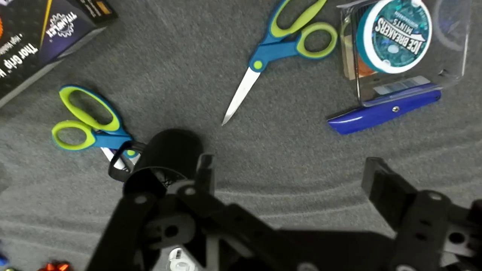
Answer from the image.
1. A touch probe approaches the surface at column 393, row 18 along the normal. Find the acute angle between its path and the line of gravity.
19°.
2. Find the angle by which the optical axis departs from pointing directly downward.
29°.
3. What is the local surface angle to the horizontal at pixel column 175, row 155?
86°.
